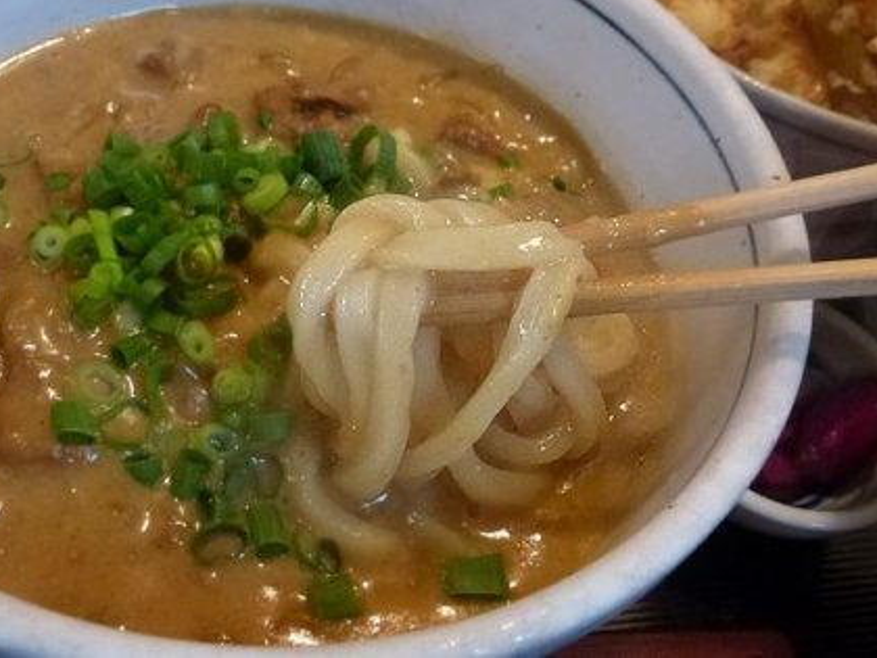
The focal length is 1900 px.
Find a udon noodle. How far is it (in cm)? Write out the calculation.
Position in the image: (414, 374)
Endpoints: (293, 333), (598, 383)
Span in pixels = sqrt((598 - 293)^2 + (383 - 333)^2) = 309 px
Physical span: about 6.5 cm
Distance = focal length * physical span / span in pixels = 1900 * 6.5 / 309 = 40.0 cm
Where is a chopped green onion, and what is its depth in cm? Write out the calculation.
Position in the image: (477, 577)
Endpoints: (443, 575), (508, 581)
Span in pixels = sqrt((508 - 443)^2 + (581 - 575)^2) = 65 px
Physical span: about 1.4 cm
Distance = focal length * physical span / span in pixels = 1900 * 1.4 / 65 = 40.9 cm
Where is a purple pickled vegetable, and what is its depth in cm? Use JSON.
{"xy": [834, 439], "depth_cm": 46.2}
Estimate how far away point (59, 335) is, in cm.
42.4
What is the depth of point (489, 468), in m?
0.41
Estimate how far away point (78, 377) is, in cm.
41.7
